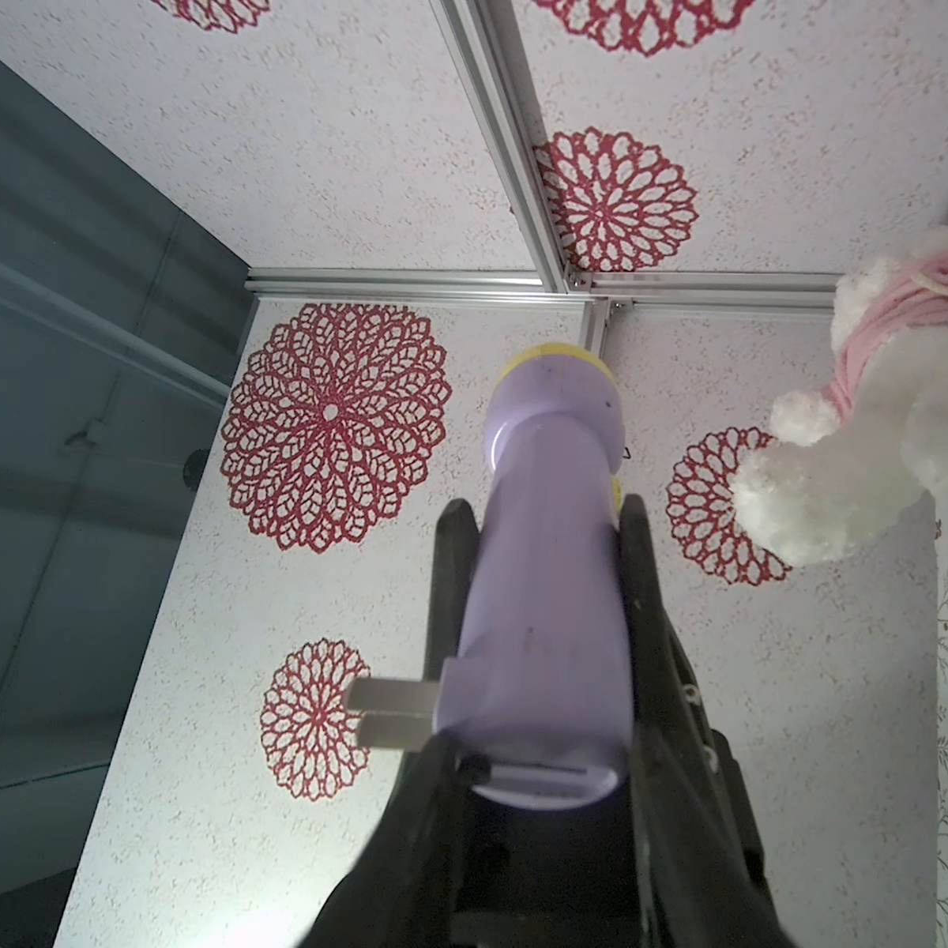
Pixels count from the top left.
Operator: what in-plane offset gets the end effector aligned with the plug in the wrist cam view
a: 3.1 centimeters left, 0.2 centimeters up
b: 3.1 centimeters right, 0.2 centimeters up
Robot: a: 3.1 centimeters left, 0.2 centimeters up
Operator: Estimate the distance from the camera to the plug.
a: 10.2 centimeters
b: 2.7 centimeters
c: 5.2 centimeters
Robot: a: 10.2 centimeters
